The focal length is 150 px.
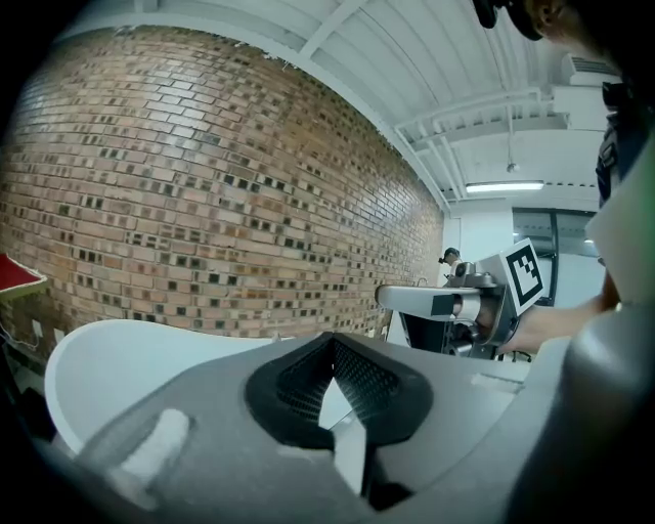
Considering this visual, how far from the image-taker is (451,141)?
50.54 inches

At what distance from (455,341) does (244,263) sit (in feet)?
2.664

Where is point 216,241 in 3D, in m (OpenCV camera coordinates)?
(-0.525, -0.086, 0.622)

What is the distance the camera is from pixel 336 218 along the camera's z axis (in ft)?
3.381

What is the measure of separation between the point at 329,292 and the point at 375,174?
1.083 metres

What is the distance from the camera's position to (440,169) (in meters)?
2.054

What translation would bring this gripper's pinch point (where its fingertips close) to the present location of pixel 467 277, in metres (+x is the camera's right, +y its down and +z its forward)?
(0.154, -0.032, 0.037)

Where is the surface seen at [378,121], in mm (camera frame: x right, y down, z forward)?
(493, -1413, 1228)

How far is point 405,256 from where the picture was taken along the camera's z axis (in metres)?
1.708

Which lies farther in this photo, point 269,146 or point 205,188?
point 269,146

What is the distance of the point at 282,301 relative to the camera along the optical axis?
855mm

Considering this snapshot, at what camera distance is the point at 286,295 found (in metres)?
0.865

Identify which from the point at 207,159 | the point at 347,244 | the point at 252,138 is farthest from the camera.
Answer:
the point at 347,244

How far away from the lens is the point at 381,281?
143.5 cm

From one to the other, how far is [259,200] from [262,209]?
0.164ft

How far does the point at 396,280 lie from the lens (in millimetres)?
1623

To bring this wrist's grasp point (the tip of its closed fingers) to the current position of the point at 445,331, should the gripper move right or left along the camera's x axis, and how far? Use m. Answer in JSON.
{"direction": "right", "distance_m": 0.125}

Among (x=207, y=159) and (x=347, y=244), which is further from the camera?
(x=347, y=244)

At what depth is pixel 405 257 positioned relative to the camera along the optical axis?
1.709 m

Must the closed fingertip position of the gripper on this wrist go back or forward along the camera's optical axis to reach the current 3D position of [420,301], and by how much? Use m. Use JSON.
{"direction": "forward", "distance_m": 0.020}

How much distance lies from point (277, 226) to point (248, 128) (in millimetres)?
572

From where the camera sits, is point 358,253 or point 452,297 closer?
point 452,297

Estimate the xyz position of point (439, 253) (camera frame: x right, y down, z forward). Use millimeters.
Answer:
(2134, -120, 2644)

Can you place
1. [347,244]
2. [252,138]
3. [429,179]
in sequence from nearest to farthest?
[252,138]
[347,244]
[429,179]

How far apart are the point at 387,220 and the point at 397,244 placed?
31.3cm

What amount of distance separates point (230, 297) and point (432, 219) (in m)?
2.826

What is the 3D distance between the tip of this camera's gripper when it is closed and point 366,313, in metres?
1.365
